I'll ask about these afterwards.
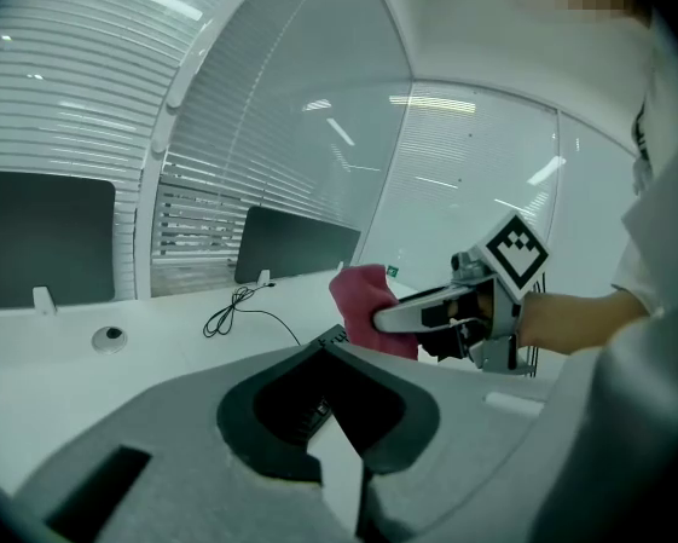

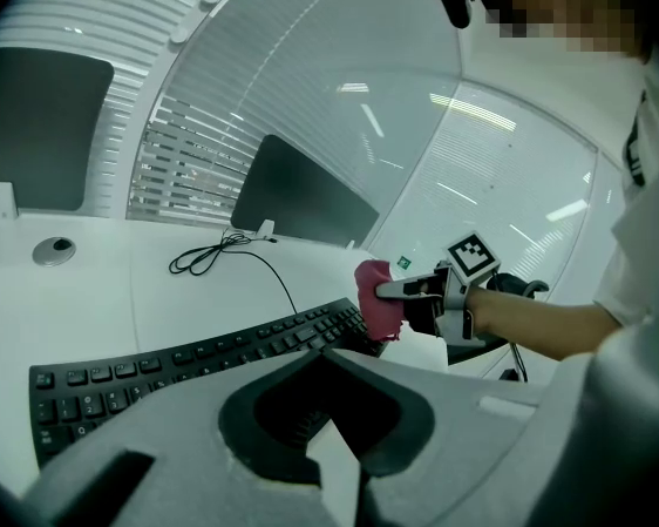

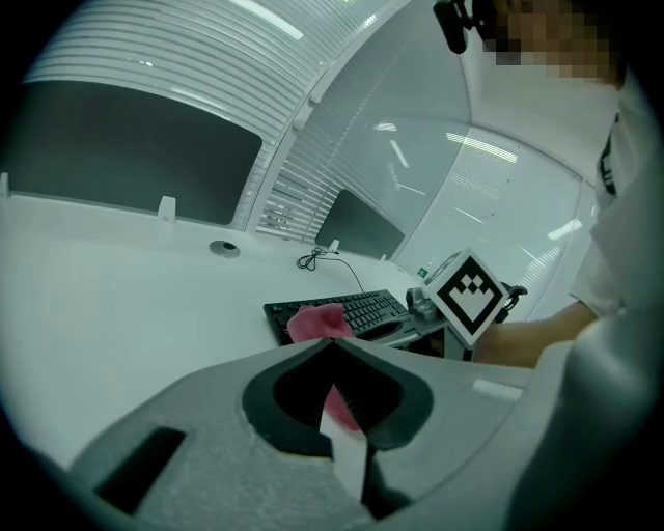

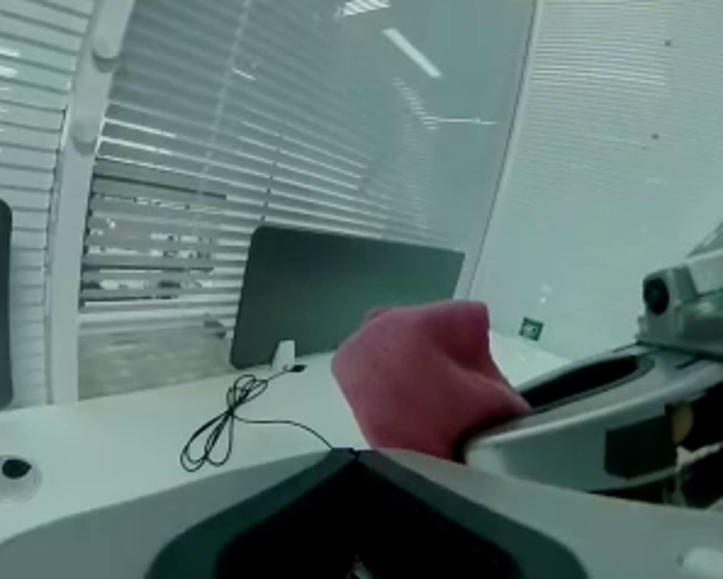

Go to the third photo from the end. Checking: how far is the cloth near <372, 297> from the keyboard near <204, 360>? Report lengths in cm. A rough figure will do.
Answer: 26 cm
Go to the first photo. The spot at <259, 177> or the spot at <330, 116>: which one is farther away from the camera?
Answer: the spot at <330, 116>
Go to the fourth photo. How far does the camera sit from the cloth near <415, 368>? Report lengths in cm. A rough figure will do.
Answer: 14 cm
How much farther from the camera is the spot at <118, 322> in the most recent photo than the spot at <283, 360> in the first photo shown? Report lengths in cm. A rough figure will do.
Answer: 35 cm
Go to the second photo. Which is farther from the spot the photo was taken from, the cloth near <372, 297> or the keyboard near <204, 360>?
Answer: the cloth
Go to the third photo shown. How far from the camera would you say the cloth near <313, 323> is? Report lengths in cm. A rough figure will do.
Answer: 18 cm
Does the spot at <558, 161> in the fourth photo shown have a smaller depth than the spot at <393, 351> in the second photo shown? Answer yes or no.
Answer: no
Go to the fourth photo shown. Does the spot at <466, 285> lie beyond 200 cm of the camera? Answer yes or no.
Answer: no
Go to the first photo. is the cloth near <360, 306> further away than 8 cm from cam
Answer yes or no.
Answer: yes
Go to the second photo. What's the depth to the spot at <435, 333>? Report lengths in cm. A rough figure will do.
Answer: 26 cm
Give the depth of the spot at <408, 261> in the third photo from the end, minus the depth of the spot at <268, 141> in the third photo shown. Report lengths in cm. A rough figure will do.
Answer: 65 cm
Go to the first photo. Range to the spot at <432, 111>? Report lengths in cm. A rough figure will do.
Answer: 100 cm
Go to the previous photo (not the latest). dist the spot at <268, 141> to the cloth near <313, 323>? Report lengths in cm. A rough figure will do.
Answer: 45 cm
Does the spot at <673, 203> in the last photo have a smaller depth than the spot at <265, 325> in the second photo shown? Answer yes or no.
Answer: no
